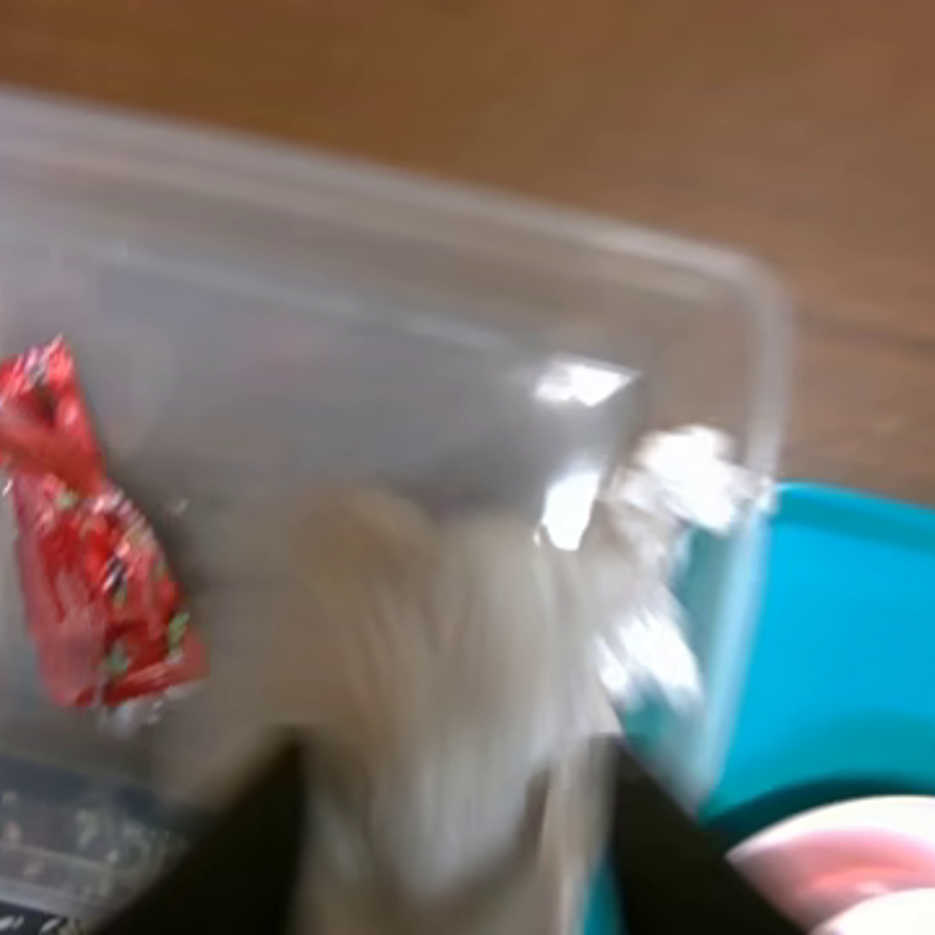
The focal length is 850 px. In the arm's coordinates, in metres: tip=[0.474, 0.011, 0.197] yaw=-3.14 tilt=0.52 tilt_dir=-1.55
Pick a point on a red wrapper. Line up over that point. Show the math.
Red wrapper: pixel (115, 645)
Where the gripper would land: (463, 605)
Offset right in the picture ≈ -0.109 m
Offset up in the picture ≈ -0.011 m
Picture right, in the arm's axes = (cos(yaw), sin(yaw)) = (cos(-3.14), sin(-3.14)) = (-1.000, -0.002)
Picture up, in the arm's axes = (-sin(yaw), cos(yaw)) = (0.002, -1.000)
Move = offset right * picture right + offset up * picture up = -0.109 * (-1.000, -0.002) + (-0.011) * (0.002, -1.000) = (0.109, 0.011) m
Target = tip + move = (0.474, 0.011) + (0.109, 0.011) = (0.583, 0.022) m
Distance to move = sqrt(0.109^2 + 0.011^2) = 0.110 m
Lined up before moving (within 0.02 m)? 0.110 >= 0.02, so no
